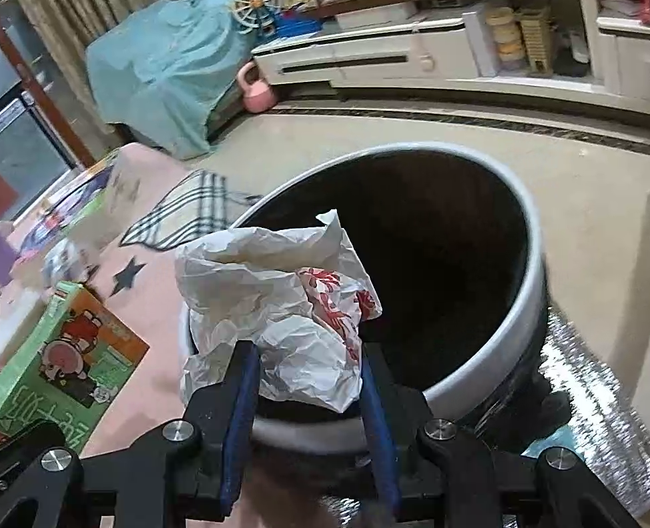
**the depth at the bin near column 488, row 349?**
Close to 136mm.

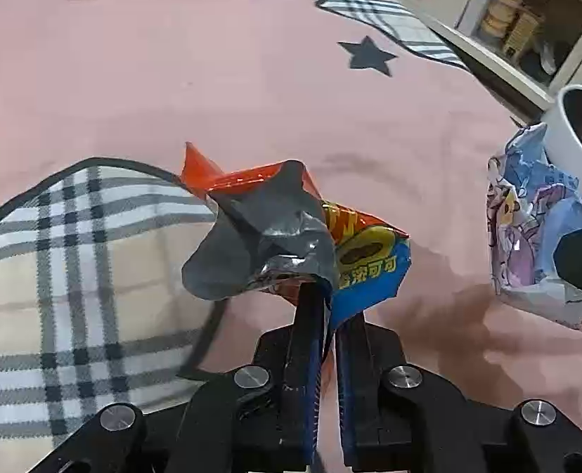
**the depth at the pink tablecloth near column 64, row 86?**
Close to 204mm.

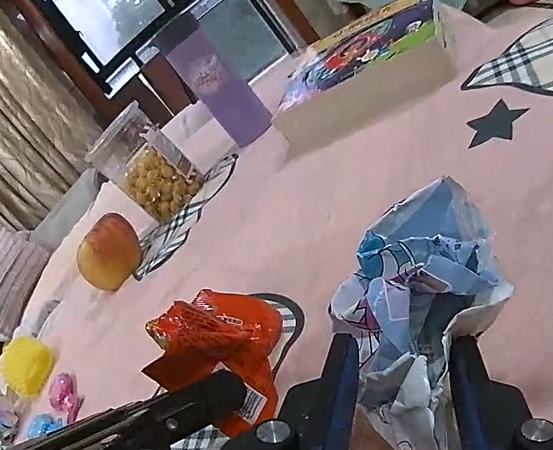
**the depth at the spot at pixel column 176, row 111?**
Close to 3974mm.

